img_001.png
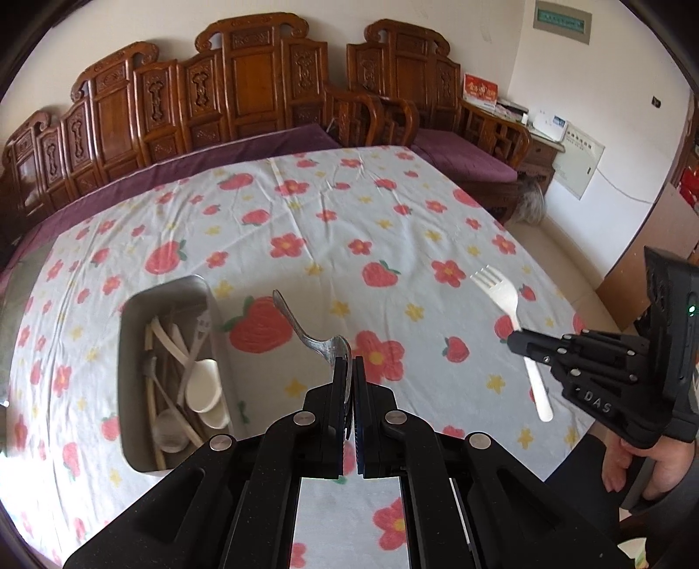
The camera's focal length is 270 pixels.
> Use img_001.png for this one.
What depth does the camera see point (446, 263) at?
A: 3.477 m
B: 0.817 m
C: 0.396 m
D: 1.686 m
C
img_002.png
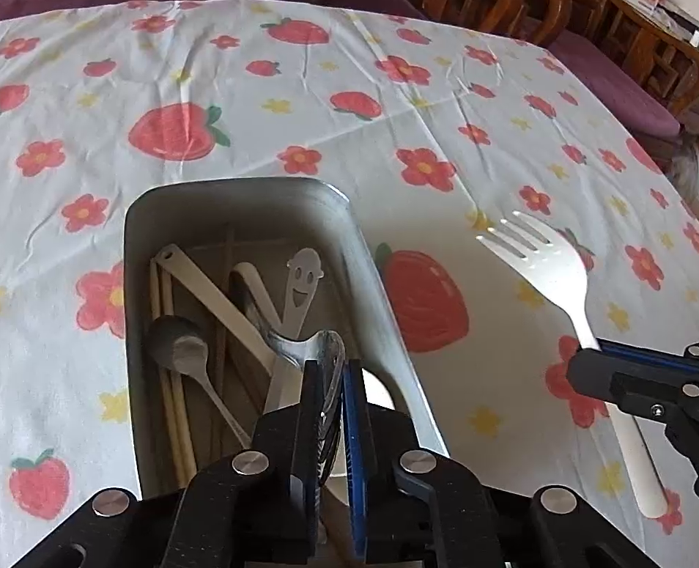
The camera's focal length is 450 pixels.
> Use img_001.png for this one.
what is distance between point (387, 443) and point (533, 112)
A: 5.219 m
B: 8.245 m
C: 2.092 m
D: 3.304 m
C
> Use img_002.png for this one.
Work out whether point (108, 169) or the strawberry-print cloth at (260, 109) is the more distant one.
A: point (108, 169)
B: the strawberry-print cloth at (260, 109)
B
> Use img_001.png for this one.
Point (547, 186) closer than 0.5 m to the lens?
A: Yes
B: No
B
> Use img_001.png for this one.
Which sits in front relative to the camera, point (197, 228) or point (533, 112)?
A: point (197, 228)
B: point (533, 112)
A
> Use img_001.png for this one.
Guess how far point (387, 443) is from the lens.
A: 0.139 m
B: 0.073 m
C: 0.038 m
B
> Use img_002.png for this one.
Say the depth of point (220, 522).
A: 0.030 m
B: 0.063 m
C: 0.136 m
B
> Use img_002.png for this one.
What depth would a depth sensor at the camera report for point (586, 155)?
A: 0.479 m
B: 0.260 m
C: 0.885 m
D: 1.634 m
A
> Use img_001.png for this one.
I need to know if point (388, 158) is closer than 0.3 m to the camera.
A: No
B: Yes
A
